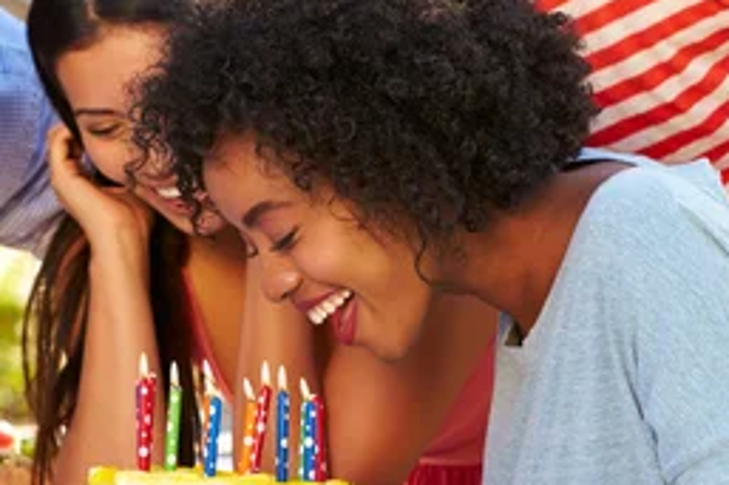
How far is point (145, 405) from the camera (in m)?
3.418
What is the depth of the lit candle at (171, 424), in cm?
328.1
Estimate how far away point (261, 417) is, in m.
3.316
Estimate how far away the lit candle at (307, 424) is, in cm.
336.1
